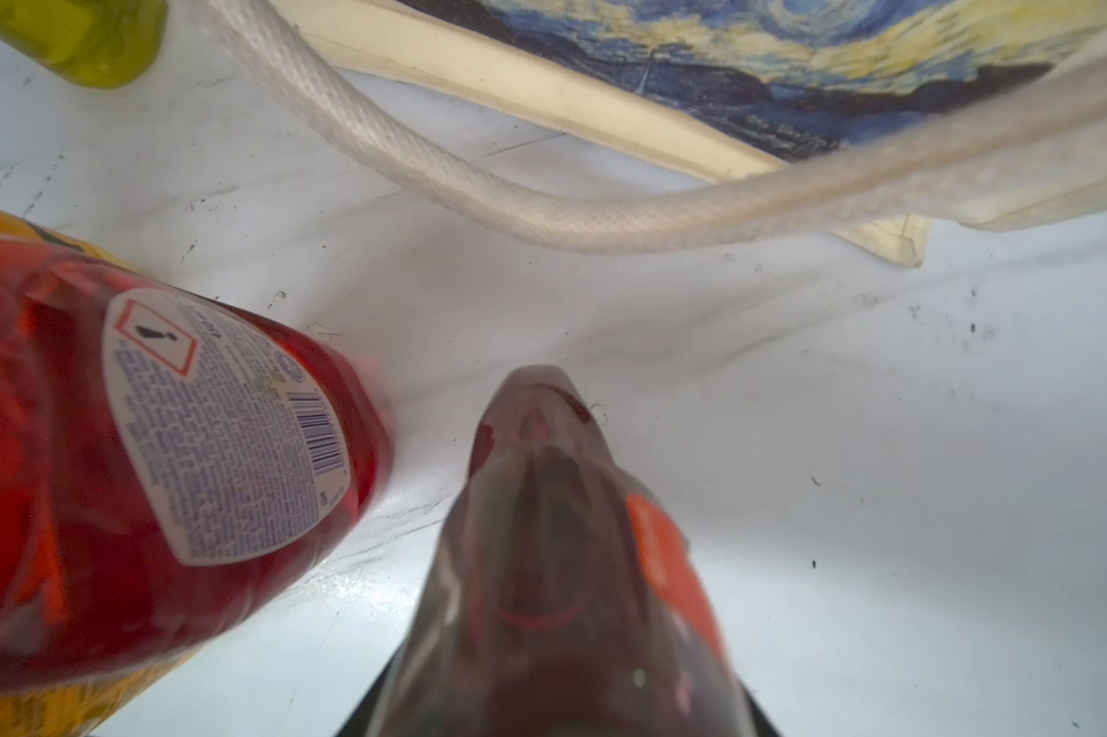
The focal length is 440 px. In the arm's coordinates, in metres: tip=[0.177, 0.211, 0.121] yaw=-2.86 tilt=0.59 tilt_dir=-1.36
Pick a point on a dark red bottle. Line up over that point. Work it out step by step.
Dark red bottle: pixel (166, 444)
Where the gripper would land: (544, 522)
Error right in the image ≈ -0.080 m
Error up in the image ≈ 0.036 m
Image right, in the arm's axes = (cos(yaw), sin(yaw)) = (cos(-2.86), sin(-2.86)) = (-0.961, -0.278)
Image up, in the arm's axes = (-sin(yaw), cos(yaw)) = (0.278, -0.961)
Move = error right × image right + error up × image up = -0.080 × (-0.961, -0.278) + 0.036 × (0.278, -0.961) = (0.087, -0.012) m
Target = tip + move = (0.177, 0.211) + (0.087, -0.012) = (0.264, 0.199) m
Length of the move = √(0.087² + (-0.012)²) = 0.088 m
Already lined up (within 0.02 m)? 0.088 ≥ 0.02, so no
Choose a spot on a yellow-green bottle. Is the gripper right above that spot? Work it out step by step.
Yellow-green bottle: pixel (92, 39)
Where the gripper would land: (544, 522)
Error right in the image ≈ -0.202 m
Error up in the image ≈ 0.197 m
Image right, in the arm's axes = (cos(yaw), sin(yaw)) = (cos(-2.86), sin(-2.86)) = (-0.961, -0.278)
Image up, in the arm's axes = (-sin(yaw), cos(yaw)) = (0.278, -0.961)
Move = error right × image right + error up × image up = -0.202 × (-0.961, -0.278) + 0.197 × (0.278, -0.961) = (0.249, -0.133) m
Target = tip + move = (0.177, 0.211) + (0.249, -0.133) = (0.426, 0.078) m
Length of the move = √(0.249² + (-0.133)²) = 0.282 m
Lined up (within 0.02 m)? 0.282 ≥ 0.02, so no
